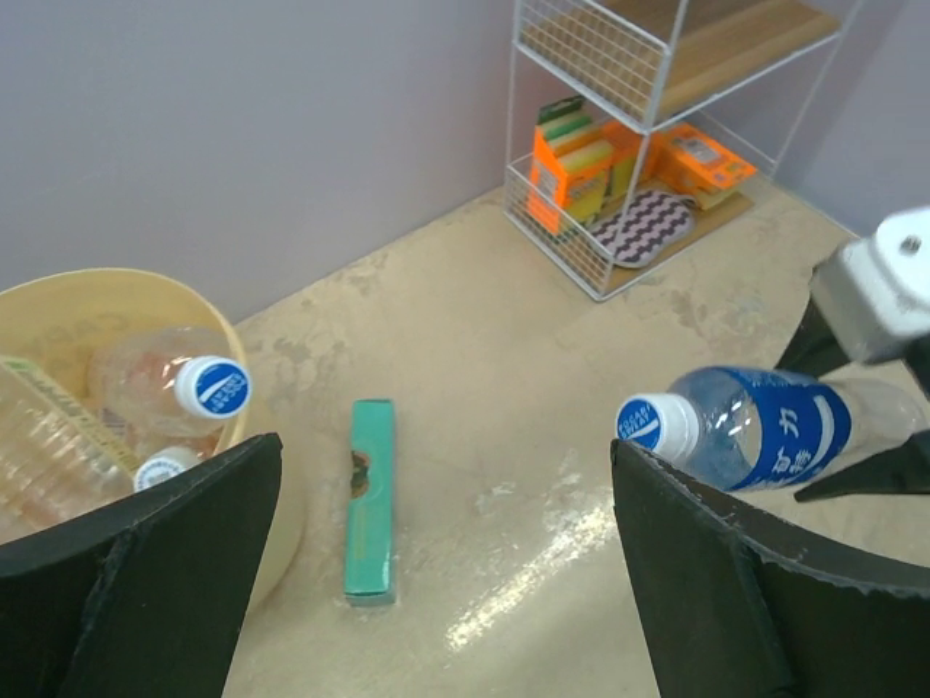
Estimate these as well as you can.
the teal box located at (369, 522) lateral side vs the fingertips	left
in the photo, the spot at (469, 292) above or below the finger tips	above
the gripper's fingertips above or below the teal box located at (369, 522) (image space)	above
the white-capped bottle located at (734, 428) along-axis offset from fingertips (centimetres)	5.9
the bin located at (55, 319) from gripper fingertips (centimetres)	41.9
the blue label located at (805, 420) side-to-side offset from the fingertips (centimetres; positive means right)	+16.2
